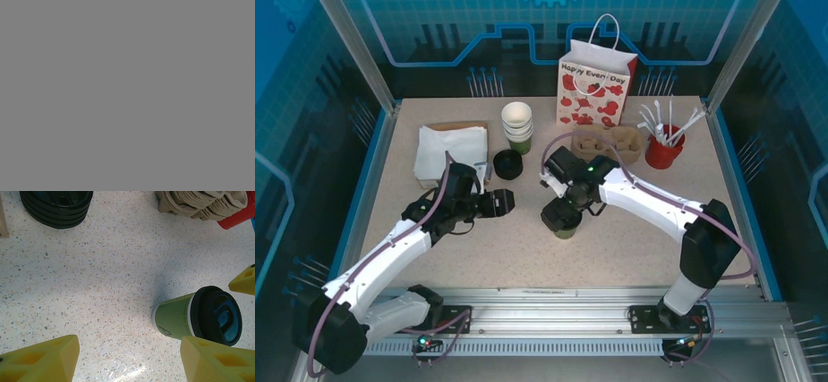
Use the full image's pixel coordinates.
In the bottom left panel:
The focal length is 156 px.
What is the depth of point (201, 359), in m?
0.068
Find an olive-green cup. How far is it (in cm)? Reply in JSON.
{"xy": [177, 319], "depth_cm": 21.9}
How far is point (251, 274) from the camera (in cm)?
20.1
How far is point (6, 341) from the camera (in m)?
0.186
